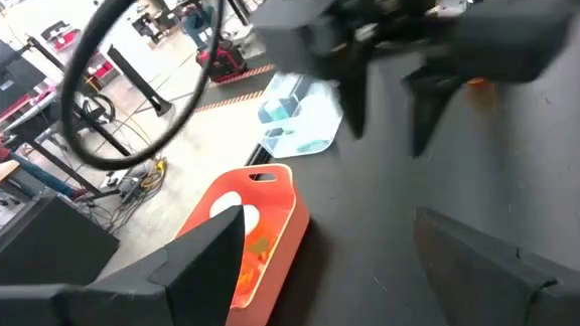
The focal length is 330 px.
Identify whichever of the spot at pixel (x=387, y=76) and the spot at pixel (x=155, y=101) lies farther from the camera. the spot at pixel (x=155, y=101)
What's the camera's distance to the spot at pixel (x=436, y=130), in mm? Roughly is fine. 424 millimeters
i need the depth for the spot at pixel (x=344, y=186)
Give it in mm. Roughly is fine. 438 millimeters
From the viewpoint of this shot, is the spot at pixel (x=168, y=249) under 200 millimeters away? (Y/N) Y
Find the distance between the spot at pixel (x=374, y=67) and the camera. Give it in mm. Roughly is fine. 630 millimeters
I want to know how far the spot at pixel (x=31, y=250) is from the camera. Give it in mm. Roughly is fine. 2001 millimeters
